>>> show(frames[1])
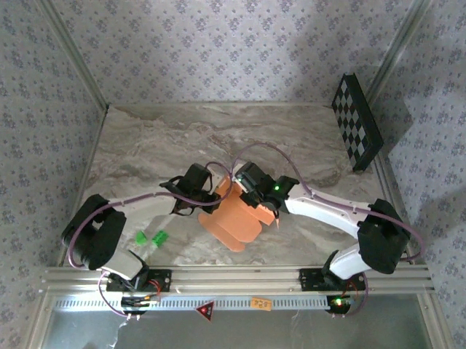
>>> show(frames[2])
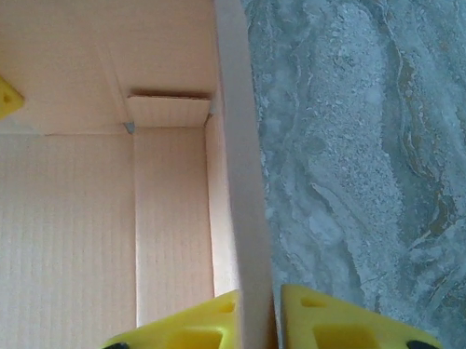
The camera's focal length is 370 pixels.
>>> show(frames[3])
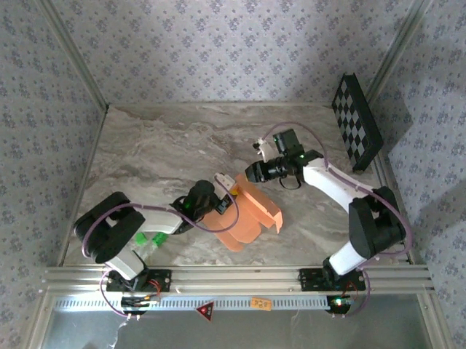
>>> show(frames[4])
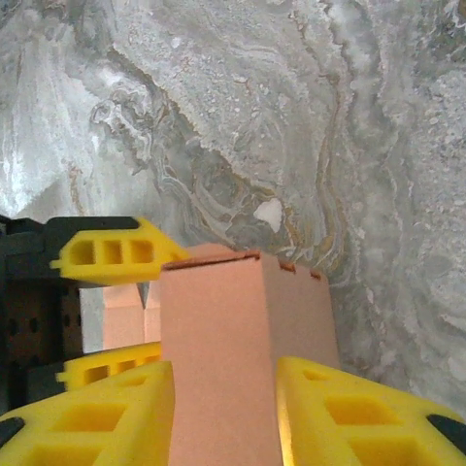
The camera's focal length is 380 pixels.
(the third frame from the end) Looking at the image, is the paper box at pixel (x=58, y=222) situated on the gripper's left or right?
The answer is left.
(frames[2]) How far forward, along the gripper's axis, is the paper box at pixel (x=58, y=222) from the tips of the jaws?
It's 7.5 centimeters.
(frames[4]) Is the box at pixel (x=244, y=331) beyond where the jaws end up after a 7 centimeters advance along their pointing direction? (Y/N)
N.
